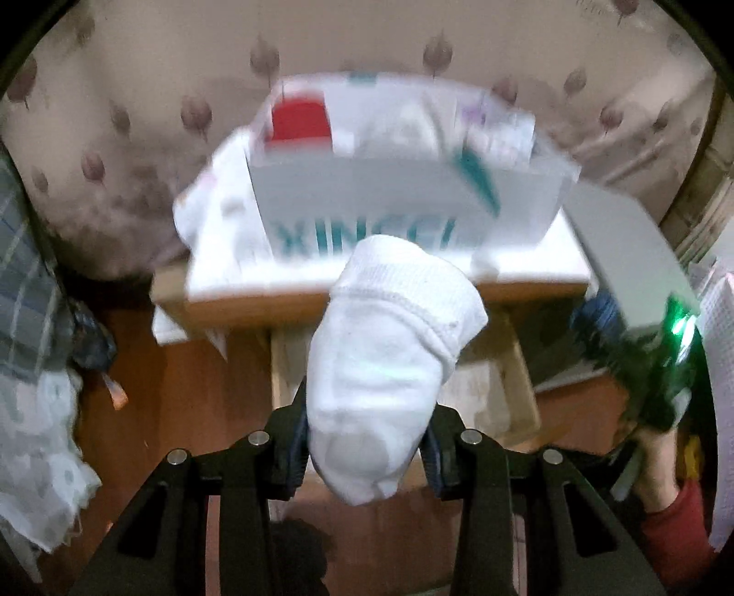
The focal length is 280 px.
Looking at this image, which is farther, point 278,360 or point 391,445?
point 278,360

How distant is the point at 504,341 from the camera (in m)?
0.418

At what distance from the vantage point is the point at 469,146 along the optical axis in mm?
233

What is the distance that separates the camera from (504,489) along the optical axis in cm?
5.2

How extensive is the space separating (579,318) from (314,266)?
0.309 m

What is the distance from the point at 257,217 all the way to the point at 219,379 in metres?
0.546

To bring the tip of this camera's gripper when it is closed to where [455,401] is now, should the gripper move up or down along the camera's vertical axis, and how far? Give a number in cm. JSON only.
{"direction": "down", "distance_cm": 10.7}

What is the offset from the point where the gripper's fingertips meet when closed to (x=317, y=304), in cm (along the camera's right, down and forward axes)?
(-4.2, -4.1, 11.5)

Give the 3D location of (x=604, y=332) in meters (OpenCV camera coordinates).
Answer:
(0.262, 0.023, 0.228)

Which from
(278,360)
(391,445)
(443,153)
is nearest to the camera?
(391,445)

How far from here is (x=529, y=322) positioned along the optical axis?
0.537 metres

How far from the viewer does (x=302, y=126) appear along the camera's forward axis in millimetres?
190

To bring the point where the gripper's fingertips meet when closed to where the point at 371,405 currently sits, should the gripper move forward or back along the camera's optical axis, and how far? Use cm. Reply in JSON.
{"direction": "back", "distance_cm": 5.2}

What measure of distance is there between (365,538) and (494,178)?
71.2 centimetres

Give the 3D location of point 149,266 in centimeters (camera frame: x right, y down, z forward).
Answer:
(-53.9, -11.2, 54.7)

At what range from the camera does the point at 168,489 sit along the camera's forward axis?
4.8cm

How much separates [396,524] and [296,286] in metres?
0.603

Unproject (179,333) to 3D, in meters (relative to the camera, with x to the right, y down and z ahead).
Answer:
(-0.544, 0.064, 0.691)

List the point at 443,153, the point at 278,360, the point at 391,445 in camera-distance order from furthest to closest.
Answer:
the point at 278,360 → the point at 443,153 → the point at 391,445

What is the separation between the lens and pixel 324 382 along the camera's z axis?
0.086m

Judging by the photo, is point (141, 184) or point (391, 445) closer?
point (391, 445)

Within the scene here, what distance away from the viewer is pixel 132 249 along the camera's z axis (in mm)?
532

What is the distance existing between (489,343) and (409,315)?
435 mm

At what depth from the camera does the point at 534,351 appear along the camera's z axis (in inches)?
20.56

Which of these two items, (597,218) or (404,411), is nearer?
(404,411)

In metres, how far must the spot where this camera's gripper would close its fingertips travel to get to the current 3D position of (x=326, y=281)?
0.134
